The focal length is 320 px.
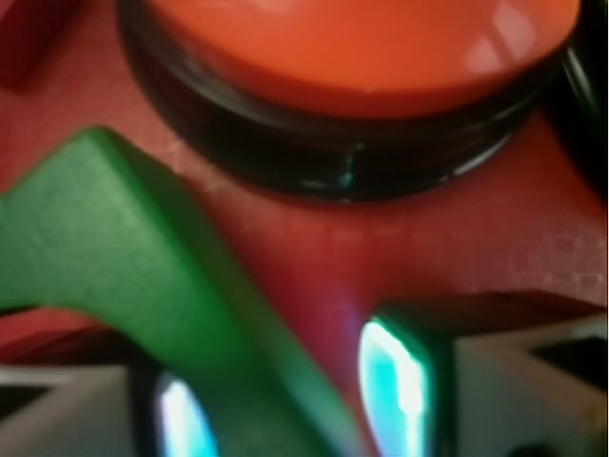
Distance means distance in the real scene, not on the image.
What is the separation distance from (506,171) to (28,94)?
0.115m

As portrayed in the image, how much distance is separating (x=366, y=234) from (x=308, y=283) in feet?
0.055

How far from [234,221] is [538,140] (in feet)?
0.242

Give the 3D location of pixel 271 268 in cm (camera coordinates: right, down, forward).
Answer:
(-0.4, 0.8, 6.9)

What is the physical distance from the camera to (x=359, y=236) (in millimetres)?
69

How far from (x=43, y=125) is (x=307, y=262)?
69mm

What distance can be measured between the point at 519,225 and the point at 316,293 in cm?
4.9

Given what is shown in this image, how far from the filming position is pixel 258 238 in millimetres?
69

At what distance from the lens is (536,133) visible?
0.070 meters

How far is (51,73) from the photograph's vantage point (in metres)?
0.069

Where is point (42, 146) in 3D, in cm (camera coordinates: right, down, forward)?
(-5.7, -2.0, 6.8)

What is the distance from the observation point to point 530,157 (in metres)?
0.070

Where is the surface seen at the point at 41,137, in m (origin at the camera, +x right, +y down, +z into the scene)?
(-0.058, -0.022, 0.068)

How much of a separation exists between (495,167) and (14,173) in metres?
0.111

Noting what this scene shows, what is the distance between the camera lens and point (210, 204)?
0.069 meters

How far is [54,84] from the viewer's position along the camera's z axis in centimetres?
6.9

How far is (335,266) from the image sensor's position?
0.069 metres

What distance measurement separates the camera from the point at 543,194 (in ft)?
0.229
